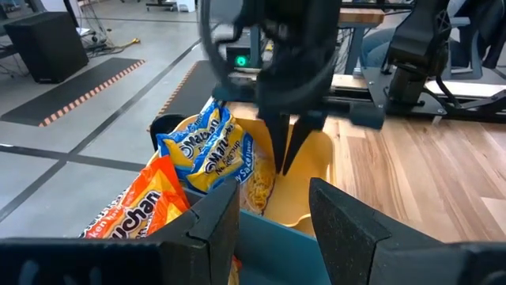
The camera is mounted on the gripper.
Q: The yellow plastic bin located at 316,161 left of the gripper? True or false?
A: false
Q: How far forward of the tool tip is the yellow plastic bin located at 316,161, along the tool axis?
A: about 23.5 cm
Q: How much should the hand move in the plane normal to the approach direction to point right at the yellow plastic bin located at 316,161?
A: right 7.6 cm, then down 9.0 cm
